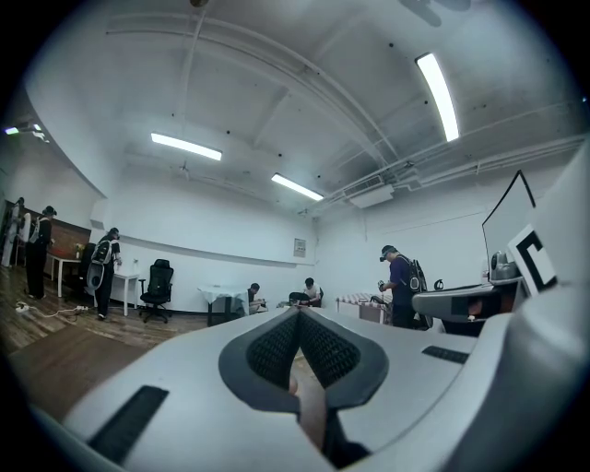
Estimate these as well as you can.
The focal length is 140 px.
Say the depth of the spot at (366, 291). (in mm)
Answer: 3341 millimeters
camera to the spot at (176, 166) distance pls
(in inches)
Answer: 105.5 inches
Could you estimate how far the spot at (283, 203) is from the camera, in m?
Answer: 4.430 meters
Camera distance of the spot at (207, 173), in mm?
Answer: 3093 millimeters
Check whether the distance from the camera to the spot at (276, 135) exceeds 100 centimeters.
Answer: yes
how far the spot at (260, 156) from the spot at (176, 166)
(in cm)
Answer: 225.7 centimeters
